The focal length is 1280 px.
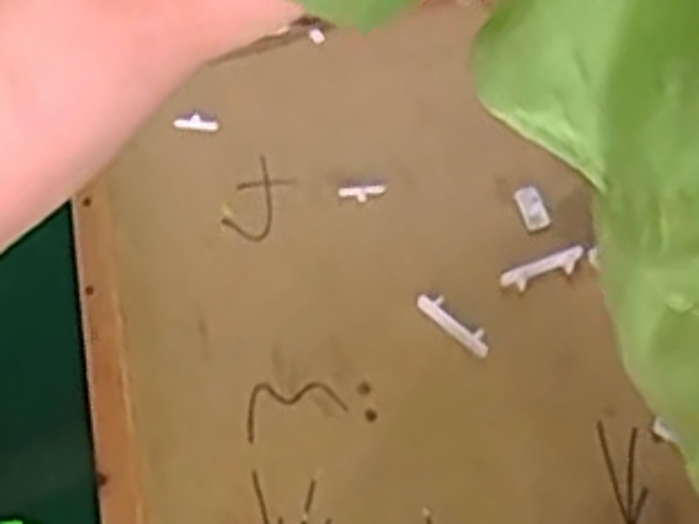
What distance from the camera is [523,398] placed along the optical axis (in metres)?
0.561

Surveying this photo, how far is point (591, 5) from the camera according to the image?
31.5cm

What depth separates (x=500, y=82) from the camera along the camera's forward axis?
334 mm

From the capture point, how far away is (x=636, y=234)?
345mm

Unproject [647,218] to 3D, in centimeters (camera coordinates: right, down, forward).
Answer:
(7.5, -1.1, 33.7)

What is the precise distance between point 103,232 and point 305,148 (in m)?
0.111

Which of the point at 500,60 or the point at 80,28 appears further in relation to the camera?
the point at 80,28

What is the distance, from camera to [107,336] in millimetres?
541

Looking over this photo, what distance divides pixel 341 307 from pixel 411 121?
4.42 inches

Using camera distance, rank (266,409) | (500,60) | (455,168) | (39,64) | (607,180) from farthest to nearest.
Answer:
1. (455,168)
2. (266,409)
3. (39,64)
4. (607,180)
5. (500,60)

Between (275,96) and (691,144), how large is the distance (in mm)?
339

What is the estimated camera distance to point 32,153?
0.421 m

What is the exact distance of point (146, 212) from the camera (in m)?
0.579

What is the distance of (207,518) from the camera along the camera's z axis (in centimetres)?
51.8

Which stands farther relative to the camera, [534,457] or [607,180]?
[534,457]

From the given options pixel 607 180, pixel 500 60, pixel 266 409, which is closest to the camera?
pixel 500 60

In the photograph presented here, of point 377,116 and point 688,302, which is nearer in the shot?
point 688,302

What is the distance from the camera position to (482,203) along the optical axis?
1.967 ft

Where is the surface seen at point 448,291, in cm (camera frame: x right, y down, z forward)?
(4.3, 1.3, 57.8)

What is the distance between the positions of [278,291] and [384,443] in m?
0.084

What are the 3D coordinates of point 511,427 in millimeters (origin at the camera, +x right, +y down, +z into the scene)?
(68, 71, 553)

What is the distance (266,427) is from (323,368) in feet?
0.122

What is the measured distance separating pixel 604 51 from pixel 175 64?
0.511 ft
